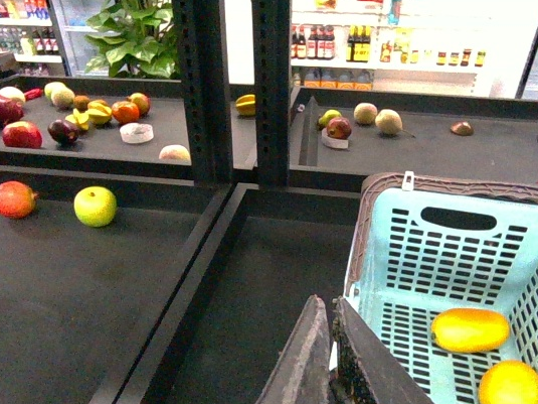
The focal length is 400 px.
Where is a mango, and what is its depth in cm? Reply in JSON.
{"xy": [469, 328], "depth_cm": 55.5}
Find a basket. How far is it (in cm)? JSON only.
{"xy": [389, 269], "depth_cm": 65.7}
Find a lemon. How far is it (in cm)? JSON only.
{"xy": [512, 390], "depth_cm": 46.8}
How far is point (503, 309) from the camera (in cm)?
63.1
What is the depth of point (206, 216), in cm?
78.6
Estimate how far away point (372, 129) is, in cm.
138.2
